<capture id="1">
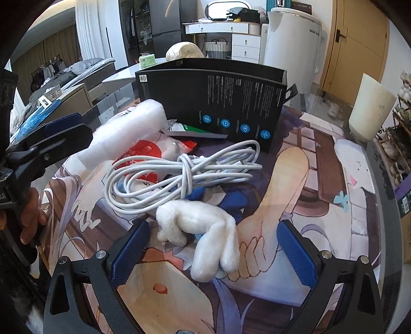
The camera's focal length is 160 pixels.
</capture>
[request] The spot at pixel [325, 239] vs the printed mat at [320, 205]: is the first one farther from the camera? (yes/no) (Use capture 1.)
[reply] No
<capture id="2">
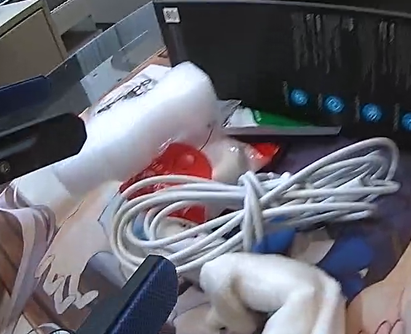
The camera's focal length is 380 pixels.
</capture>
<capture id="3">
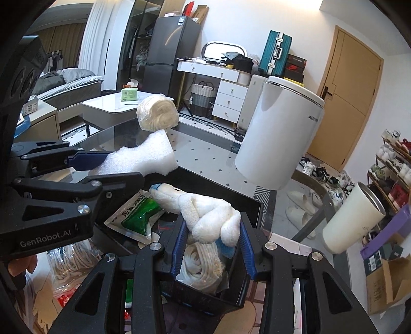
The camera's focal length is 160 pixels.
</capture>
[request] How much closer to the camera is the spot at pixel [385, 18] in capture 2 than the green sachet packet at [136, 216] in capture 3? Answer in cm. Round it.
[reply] 3 centimeters
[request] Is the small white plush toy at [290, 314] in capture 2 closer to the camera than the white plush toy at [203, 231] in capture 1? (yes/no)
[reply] No
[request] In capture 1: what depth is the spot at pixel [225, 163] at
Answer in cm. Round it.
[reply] 12 centimeters
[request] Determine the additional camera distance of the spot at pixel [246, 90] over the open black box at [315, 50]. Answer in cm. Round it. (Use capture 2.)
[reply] 5 centimeters
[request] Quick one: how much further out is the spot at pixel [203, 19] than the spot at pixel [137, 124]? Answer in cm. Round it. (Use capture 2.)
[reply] 3 centimeters
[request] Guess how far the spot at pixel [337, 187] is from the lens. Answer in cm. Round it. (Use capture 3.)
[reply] 142 centimeters
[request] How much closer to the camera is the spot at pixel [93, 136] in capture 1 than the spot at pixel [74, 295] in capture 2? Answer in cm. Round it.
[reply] 9 centimeters
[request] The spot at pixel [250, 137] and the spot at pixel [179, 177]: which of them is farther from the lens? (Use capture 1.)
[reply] The spot at pixel [250, 137]
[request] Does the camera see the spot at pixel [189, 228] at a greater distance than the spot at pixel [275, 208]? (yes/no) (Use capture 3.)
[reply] No
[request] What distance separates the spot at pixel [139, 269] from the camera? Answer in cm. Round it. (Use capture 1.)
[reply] 10 centimeters
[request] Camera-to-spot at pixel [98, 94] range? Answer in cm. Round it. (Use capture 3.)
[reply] 130 centimeters
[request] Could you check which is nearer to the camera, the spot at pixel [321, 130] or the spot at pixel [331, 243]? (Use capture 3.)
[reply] The spot at pixel [331, 243]
